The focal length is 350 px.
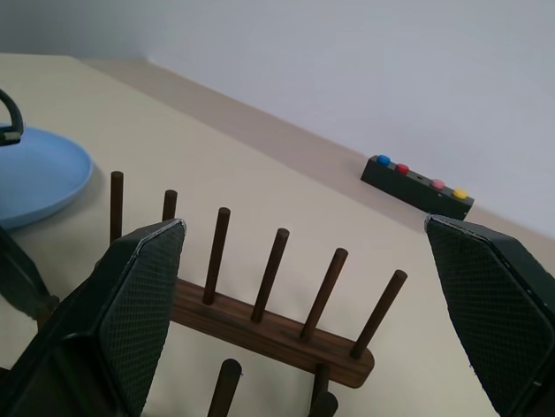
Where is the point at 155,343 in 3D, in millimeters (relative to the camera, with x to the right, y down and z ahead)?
(-28, 31, 80)

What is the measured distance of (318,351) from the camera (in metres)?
0.215

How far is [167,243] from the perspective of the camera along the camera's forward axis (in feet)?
0.291

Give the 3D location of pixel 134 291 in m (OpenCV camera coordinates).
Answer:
(-0.029, 0.017, 0.069)

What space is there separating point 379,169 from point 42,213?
434mm

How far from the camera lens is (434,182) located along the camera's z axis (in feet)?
1.671

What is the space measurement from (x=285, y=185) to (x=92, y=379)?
409 millimetres

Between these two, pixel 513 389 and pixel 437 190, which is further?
pixel 437 190

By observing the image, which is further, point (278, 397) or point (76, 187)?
point (76, 187)

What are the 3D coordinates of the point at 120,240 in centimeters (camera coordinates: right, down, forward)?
(-3.5, 0.7, 7.8)

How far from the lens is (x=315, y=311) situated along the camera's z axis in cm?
20.6

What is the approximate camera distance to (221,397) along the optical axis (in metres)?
0.134

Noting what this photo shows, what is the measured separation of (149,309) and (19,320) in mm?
173

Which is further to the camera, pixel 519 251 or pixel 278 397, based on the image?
pixel 278 397

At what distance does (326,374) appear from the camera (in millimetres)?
208

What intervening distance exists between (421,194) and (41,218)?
46.4 centimetres

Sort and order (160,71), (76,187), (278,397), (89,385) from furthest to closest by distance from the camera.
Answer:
1. (160,71)
2. (76,187)
3. (278,397)
4. (89,385)

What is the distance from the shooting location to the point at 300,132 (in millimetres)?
694

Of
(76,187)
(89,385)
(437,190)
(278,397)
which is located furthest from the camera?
(437,190)

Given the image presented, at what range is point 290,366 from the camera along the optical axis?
0.219 meters

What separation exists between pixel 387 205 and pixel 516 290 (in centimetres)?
43.7

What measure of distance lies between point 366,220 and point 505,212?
31.5cm

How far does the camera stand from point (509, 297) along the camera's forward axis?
0.068m
